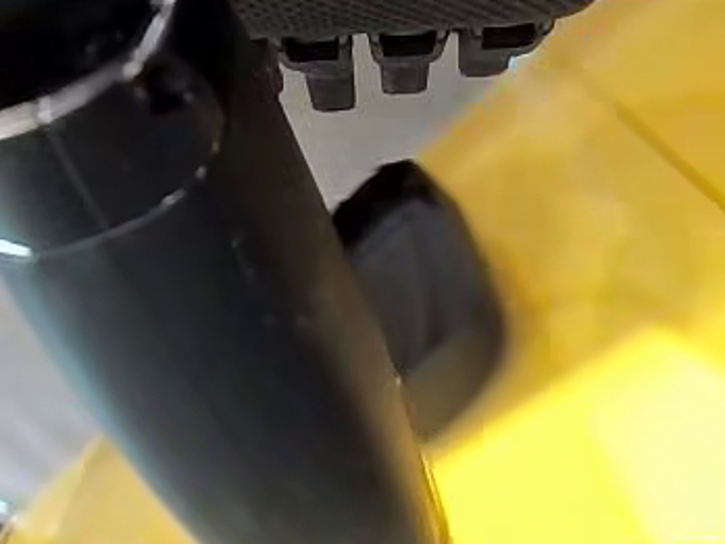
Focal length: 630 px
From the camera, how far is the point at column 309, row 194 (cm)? about 7.1 centimeters
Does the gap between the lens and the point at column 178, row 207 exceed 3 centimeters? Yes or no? yes
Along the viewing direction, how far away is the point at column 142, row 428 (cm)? about 7.0 centimeters
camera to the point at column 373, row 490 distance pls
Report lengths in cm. about 7.9 centimeters
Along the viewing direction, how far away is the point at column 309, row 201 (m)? about 0.070 meters
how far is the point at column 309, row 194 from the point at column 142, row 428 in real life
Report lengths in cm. about 3.2 centimeters
